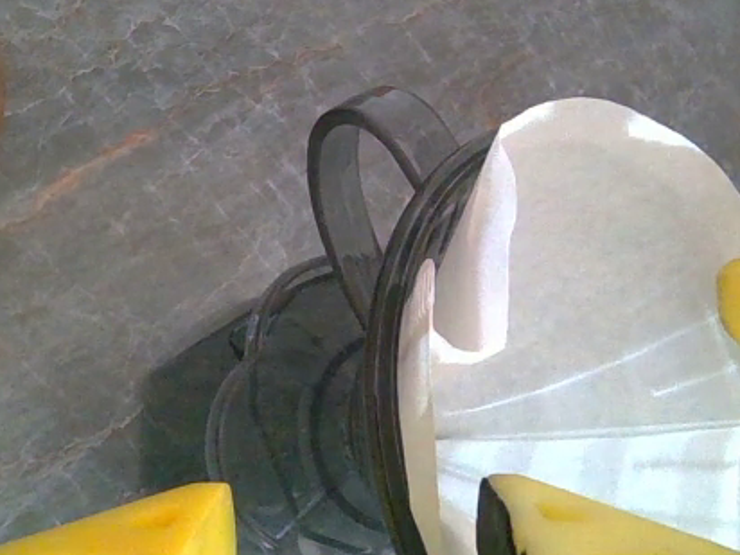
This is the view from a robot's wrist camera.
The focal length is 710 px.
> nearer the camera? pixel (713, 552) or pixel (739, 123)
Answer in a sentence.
It's pixel (713, 552).
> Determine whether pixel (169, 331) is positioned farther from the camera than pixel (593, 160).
Yep
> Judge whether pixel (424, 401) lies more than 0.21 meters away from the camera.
Nope
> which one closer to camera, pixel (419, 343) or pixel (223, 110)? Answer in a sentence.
It looks like pixel (419, 343) is nearer.
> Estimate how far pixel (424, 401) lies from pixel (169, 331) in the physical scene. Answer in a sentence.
It comes to 0.179 meters.
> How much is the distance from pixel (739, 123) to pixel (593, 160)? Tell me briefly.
About 0.461 meters apart.
